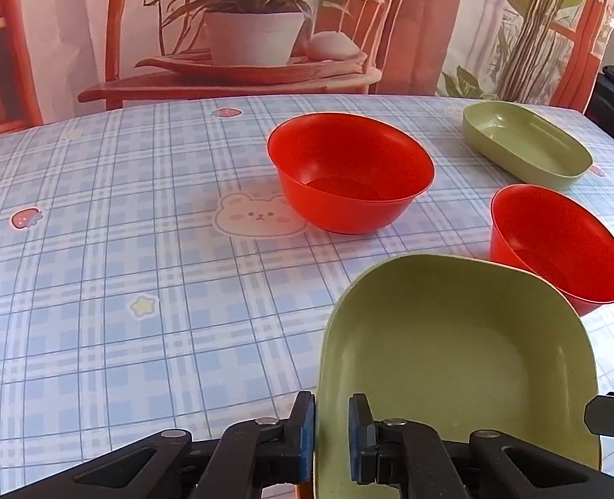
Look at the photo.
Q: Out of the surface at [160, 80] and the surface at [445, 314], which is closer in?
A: The surface at [445, 314].
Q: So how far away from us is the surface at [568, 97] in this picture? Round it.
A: Approx. 74 cm.
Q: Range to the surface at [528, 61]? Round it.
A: Approx. 67 cm.
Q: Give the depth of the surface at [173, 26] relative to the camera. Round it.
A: Approx. 48 cm.
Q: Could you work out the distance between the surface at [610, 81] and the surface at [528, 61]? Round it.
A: Approx. 32 cm.
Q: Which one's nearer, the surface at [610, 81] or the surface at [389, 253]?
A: The surface at [389, 253].
